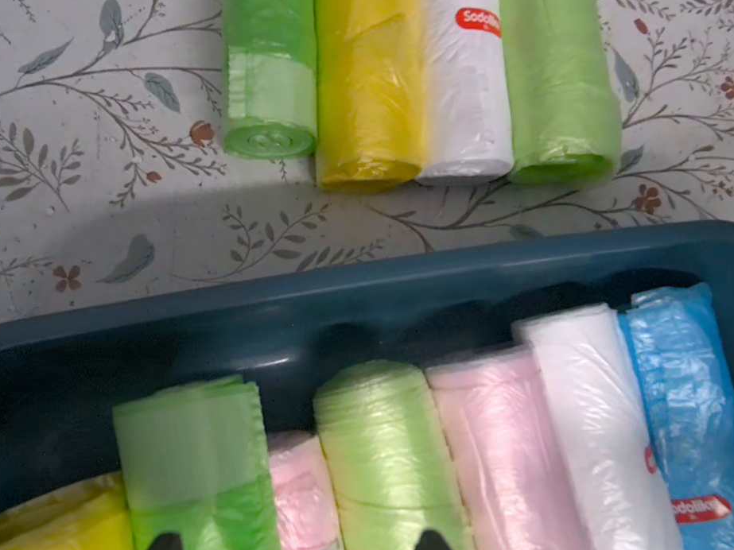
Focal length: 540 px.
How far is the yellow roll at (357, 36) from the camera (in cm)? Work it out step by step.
Actual span ≈ 4.6 cm
Opposite edges: (316, 37), (417, 35)
Span in the image = √((417 - 316)² + (37 - 35)²) = 101 px
Distance = focal length × actual span / span in the image = 540 × 4.6 / 101 = 24.6 cm
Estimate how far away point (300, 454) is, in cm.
19.2
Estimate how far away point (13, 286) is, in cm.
23.2
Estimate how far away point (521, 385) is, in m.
0.21
